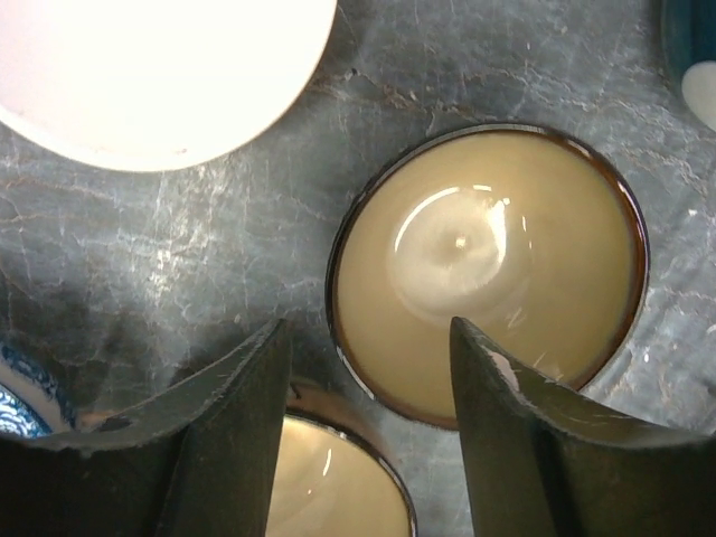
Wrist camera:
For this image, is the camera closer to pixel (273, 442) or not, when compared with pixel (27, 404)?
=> Yes.
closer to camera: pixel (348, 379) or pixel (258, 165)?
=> Pixel (258, 165).
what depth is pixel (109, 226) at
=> Roughly 0.21 meters.
